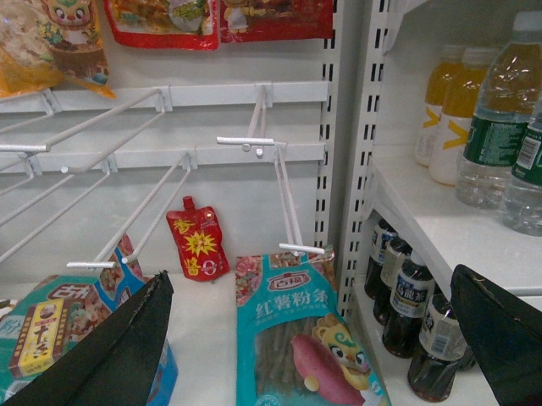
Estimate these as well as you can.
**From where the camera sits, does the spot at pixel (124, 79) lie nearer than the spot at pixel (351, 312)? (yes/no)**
Yes.

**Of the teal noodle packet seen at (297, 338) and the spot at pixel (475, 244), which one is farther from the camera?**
The teal noodle packet seen at (297, 338).

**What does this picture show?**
It shows a gripper's view of white retail shelving with packaged food on the left and bottled drinks on the right.

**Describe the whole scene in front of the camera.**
The view shows a white store display with metal hooks on the left and a shelf on the right. Colourful snack packets hang on or sit below the hooks, including a teal packet with a cartoon character and a small red pouch. On the right, clear and orange-yellow bottles stand on the shelf, with dark bottles below, and dark gripper fingers show at both lower edges.

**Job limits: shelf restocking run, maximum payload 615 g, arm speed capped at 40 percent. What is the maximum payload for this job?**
The maximum payload is 615 g.

